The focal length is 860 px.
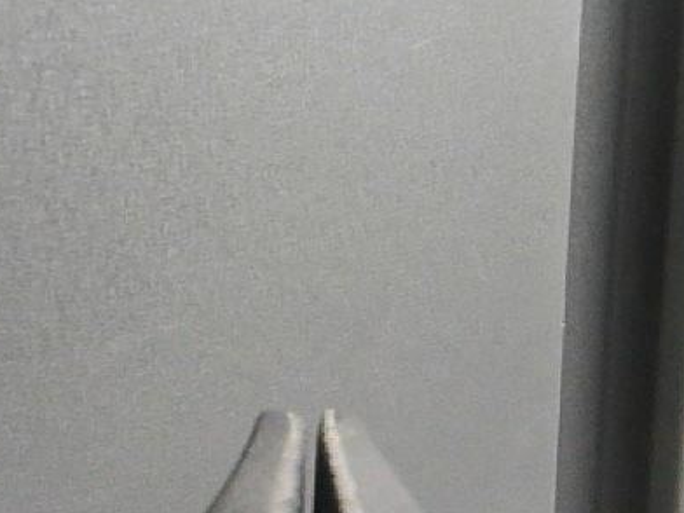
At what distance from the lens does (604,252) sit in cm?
31.9

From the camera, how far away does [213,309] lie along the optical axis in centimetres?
22.7

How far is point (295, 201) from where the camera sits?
23.7 cm

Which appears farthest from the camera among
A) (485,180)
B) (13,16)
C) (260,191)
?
(485,180)

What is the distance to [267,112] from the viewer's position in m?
0.228

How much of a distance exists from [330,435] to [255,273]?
0.430 feet

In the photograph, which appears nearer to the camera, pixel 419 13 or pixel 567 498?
pixel 419 13

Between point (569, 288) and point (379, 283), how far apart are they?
8.9cm

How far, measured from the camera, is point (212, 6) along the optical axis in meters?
0.214

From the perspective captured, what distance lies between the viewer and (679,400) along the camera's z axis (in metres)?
0.323

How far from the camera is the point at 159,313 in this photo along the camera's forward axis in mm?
218

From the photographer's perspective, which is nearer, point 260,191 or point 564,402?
point 260,191

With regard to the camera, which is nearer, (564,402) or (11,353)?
(11,353)

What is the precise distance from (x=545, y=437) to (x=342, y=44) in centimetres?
16.2

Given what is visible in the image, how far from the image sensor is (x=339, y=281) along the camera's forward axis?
249 millimetres

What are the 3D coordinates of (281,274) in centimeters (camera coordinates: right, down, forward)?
(-1.7, 0.5, 23.7)

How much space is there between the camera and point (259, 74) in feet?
0.736

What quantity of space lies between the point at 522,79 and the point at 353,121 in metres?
0.067

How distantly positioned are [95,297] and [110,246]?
0.042 ft

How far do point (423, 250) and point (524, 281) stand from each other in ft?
0.153

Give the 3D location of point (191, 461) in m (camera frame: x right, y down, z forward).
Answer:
(-0.040, 0.054, 0.229)

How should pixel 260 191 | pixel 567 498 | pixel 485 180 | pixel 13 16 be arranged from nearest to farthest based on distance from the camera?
pixel 13 16 < pixel 260 191 < pixel 485 180 < pixel 567 498

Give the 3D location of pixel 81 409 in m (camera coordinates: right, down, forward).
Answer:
(-0.063, 0.037, 0.209)
